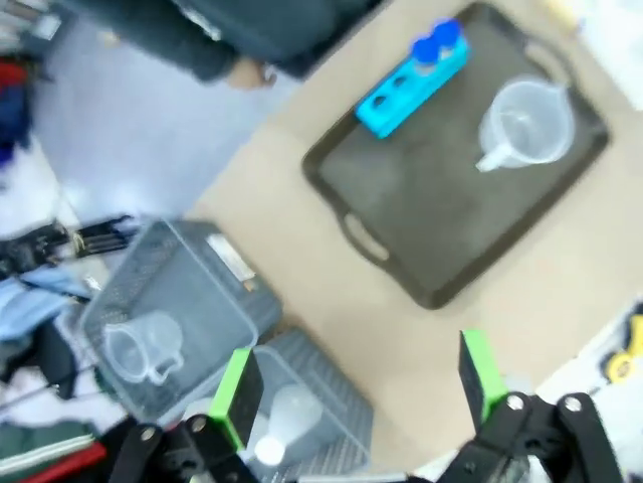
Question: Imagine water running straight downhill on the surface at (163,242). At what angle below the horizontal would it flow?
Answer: Approximately 88 deg.

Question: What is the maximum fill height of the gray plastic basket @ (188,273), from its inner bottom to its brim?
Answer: Approximately 4.8 inches.

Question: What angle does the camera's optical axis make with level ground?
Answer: Approximately 74 deg.

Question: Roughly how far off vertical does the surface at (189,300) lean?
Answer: Approximately 88 deg.

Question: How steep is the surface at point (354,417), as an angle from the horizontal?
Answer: Approximately 85 deg.

